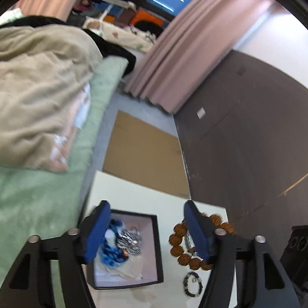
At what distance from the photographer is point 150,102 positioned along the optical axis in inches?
64.96

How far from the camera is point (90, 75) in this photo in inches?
17.67

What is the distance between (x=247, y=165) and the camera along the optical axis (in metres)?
0.764

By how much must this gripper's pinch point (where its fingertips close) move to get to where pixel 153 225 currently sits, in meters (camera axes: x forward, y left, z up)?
(0.090, -0.008, -0.071)

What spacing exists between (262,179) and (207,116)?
0.790 metres

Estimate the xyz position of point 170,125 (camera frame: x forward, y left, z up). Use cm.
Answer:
(165.6, -19.6, 32.9)

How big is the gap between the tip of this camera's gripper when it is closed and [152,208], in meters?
0.188

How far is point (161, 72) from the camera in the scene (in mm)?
1344

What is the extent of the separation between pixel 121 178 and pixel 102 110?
51.2 cm

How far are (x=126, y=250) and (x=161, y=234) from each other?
9.5cm

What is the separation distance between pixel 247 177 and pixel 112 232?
2.689 feet

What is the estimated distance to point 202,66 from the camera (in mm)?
1270

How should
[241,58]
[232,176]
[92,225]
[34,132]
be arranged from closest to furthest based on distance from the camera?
1. [92,225]
2. [34,132]
3. [232,176]
4. [241,58]

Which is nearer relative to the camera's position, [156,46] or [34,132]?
[34,132]

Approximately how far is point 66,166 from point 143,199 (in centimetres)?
17.2

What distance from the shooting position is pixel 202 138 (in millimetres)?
1223

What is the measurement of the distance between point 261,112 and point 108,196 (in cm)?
102.8

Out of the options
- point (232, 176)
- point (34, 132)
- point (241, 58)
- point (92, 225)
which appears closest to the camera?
point (92, 225)

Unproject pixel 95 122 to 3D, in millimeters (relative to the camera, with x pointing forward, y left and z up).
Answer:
(382, 164, 89)

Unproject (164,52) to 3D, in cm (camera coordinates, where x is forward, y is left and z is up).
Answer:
(116.1, -11.0, 98.4)

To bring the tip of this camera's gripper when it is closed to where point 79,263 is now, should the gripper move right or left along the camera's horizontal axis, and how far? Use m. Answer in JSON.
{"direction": "left", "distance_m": 0.030}

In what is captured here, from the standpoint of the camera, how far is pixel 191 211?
10.3 centimetres

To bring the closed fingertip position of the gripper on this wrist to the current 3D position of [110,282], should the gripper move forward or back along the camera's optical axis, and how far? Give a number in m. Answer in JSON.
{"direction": "forward", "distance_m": 0.021}

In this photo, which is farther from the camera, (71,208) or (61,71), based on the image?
(61,71)

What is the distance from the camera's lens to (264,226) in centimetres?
51.6

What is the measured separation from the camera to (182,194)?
1057 millimetres

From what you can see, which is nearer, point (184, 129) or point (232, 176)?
point (232, 176)
